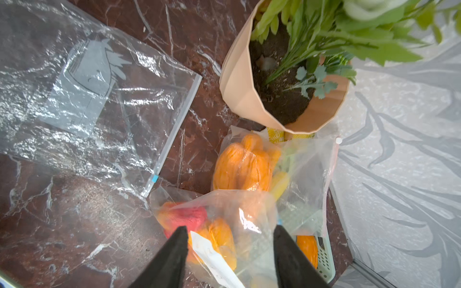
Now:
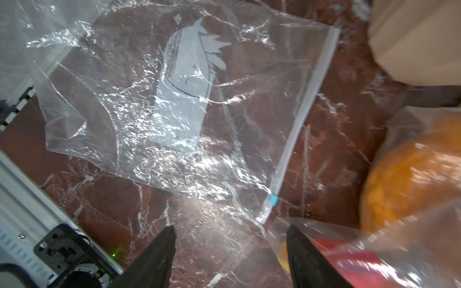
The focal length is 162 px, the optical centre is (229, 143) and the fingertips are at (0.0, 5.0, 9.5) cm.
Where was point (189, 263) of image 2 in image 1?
[69, 238]
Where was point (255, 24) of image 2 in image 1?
[150, 57]
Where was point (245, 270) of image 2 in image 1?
[127, 238]
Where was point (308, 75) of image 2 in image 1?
[184, 97]
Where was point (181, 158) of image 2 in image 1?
[73, 139]
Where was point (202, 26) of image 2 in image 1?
[108, 45]
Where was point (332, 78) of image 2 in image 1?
[200, 103]
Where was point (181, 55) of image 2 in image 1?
[86, 59]
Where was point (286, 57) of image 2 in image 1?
[171, 82]
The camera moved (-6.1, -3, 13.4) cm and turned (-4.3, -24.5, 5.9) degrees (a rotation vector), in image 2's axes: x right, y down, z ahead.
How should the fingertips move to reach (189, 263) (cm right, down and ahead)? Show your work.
Same point in image 1: (69, 238)
Lens distortion: small
Corrected for the turn = (69, 238) rotated by (4.3, 24.5, -5.9) degrees = (179, 211)
Shift in y = 211 - 263 = -52 px
Pixels from centre = 211 - 143 = 68 px
Depth = (focal length · move down - pixels from centre · move ahead) / shift = (162 · (-3) - 68 · 13.4) / (-52) = (-486 - 911.2) / (-52) = -1397.2 / (-52) = 26.9 cm
Right of the camera ≈ -6.7 cm
Down from the camera ≈ 18.8 cm
From the fingertips = (right, down, depth) - fingertips = (-6.7, 18.8, 26.9) - (0.0, 5.0, 9.5) = (-6.7, 13.8, 17.4) cm
Between the fingers? no
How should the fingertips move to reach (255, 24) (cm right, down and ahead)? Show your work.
Same point in image 1: (150, 57)
Lens distortion: small
Corrected for the turn = (150, 57) rotated by (4.3, 24.5, -5.9) degrees = (215, 56)
Shift in x = 215 - 255 = -40 px
Pixels from centre = 215 - 229 = -14 px
Depth = (focal length · move right - pixels from centre · move ahead) / shift = (162 · (-6.1) - (-14) · 13.4) / (-40) = (-988.2 - (-187.6)) / (-40) = -800.6 / (-40) = 20.0 cm
Right of the camera ≈ 3.3 cm
Down from the camera ≈ -13.9 cm
From the fingertips = (right, down, depth) - fingertips = (3.3, -13.9, 20.0) - (0.0, 5.0, 9.5) = (3.3, -18.9, 10.5) cm
Between the fingers? no
